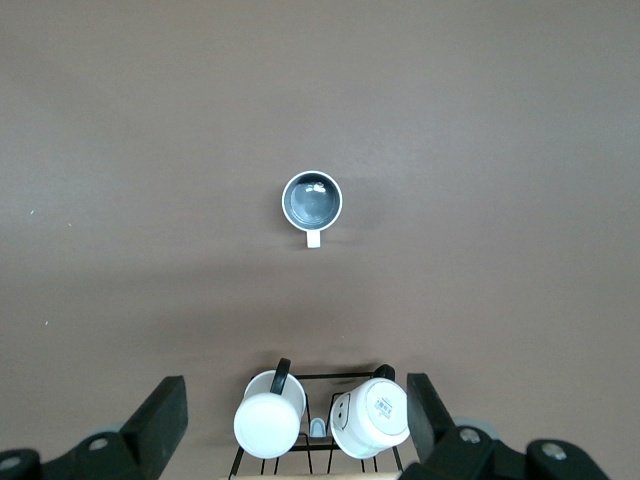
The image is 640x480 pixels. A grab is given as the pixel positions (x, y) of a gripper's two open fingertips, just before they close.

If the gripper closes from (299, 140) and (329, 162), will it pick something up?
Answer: No

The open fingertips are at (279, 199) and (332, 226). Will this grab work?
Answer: Yes

